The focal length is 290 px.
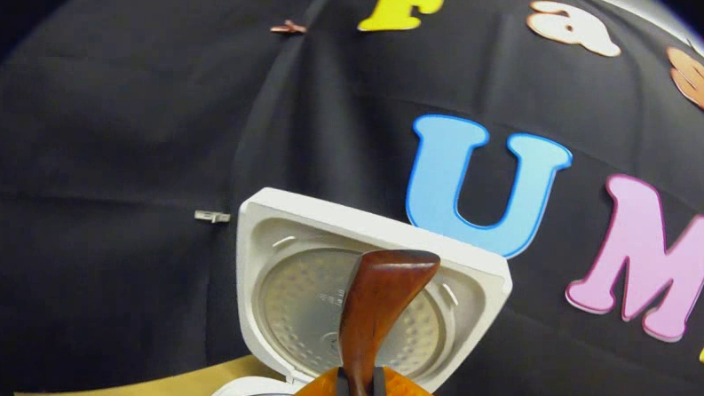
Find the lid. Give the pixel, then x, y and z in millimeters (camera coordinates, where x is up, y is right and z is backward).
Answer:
(296,306), at (-107, -50, -230)

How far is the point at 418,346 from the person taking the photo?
20.4cm

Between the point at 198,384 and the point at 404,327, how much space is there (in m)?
0.400

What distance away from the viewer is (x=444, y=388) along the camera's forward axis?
0.485 metres

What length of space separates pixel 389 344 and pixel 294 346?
0.100 metres

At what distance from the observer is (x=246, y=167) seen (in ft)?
2.534

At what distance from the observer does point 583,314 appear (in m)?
0.372

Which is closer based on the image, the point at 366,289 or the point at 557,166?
the point at 366,289

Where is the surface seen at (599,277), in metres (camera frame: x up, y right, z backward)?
(-0.146, 0.476, -0.371)

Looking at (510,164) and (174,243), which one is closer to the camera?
(510,164)

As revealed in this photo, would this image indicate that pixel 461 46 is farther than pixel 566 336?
Yes

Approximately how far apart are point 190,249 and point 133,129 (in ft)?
1.575

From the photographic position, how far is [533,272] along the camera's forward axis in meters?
0.451

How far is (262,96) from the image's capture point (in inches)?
30.91

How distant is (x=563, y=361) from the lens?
1.195 feet

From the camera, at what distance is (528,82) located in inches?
19.49

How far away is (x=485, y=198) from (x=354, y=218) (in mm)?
417

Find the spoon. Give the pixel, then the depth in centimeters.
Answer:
(379,297), 10.3 centimeters

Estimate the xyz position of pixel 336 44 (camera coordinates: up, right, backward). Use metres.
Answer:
(0.504, -0.047, -0.709)
